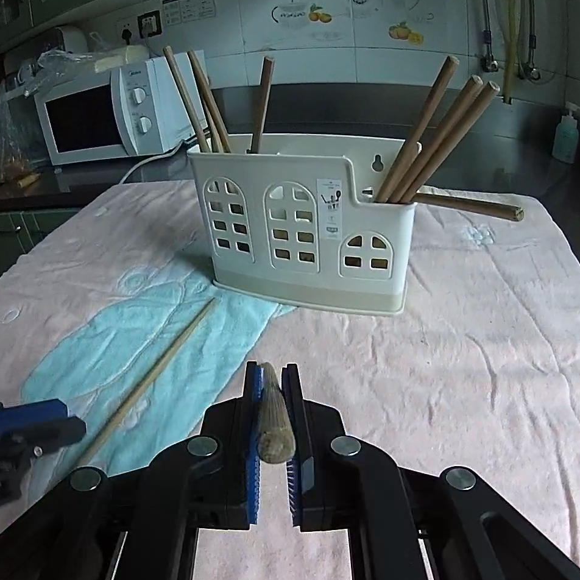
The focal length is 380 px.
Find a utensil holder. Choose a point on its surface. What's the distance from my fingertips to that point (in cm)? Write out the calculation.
Where the fingertips would meet: pixel (269, 384), depth ~ 12.9 cm
Utensil holder: pixel (304, 226), depth ~ 29.9 cm
Forward = object depth - fingertip depth = 29.9 - 12.9 = 17.0 cm
Right of the fingertips ~ 3.0 cm
Down from the fingertips ~ -8.0 cm
Distance = sqrt(forward**2 + right**2 + down**2) = sqrt(17.0**2 + 3.0**2 + (-8.0)**2) = 19.0 cm
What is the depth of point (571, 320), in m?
0.278
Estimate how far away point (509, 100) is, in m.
0.809
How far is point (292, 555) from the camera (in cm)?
17.1
